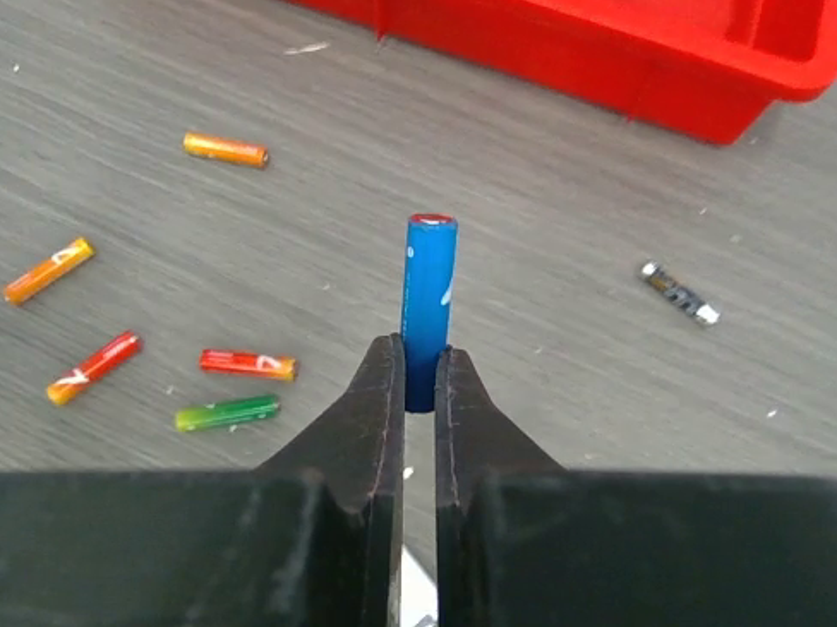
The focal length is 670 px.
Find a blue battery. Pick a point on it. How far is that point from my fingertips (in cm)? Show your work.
Where the fingertips would meet: at (422, 361), depth ≈ 14.9 cm
Blue battery: at (429, 300), depth ≈ 13.9 cm
Ahead = object depth − fingertip depth = 13.9 − 14.9 = -1.0 cm
Right of the fingertips ≈ 0.2 cm
Down from the fingertips ≈ -1.4 cm
Straight-line distance = √(ahead² + right² + down²) = √((-1.0)² + 0.2² + (-1.4)²) = 1.7 cm
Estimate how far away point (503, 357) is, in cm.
31.6
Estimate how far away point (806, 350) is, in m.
0.324
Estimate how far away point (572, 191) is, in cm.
35.1
